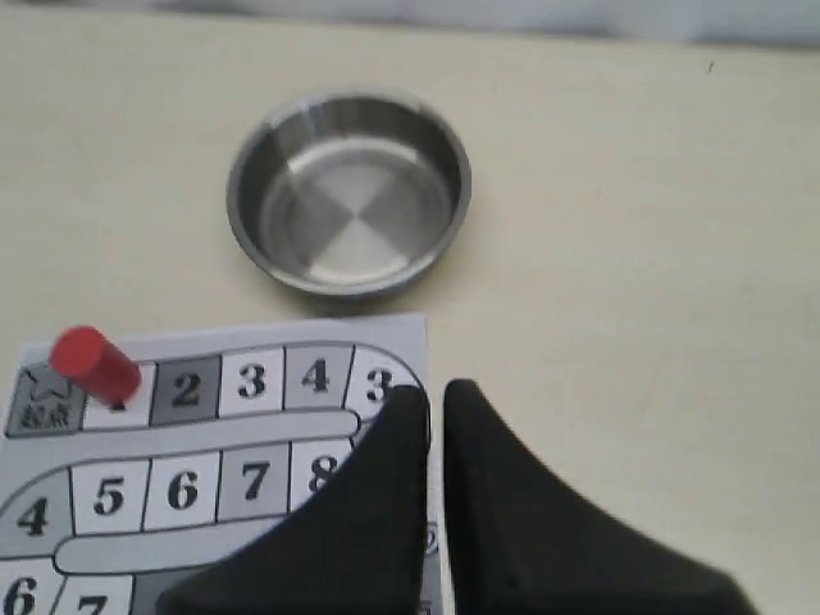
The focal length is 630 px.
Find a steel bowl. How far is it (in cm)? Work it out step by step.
Pixel: (245, 194)
Opposite edges: (227, 196), (469, 196)
Size in the image = 469 - 227 = 242 px
Actual size ≈ 17.6 cm
Depth = focal length × actual size / size in the image = 630 × 17.6 / 242 = 45.8 cm
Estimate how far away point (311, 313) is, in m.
0.47
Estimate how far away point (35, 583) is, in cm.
39.0
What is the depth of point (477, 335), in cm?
45.3
